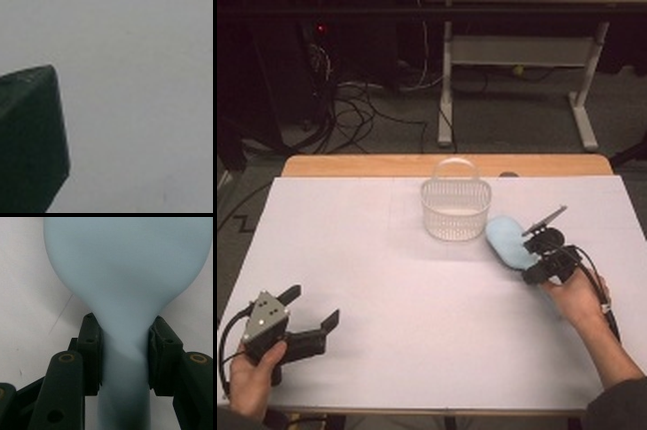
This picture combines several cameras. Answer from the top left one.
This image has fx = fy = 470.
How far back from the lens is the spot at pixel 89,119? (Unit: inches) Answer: 8 inches
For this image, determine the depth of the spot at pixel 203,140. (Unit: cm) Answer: 18 centimeters
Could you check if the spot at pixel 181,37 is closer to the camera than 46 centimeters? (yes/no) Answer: Yes
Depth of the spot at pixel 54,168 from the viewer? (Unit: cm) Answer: 10 centimeters
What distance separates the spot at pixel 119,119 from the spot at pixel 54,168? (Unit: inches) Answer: 4 inches
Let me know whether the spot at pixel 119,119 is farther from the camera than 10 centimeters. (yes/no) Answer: Yes
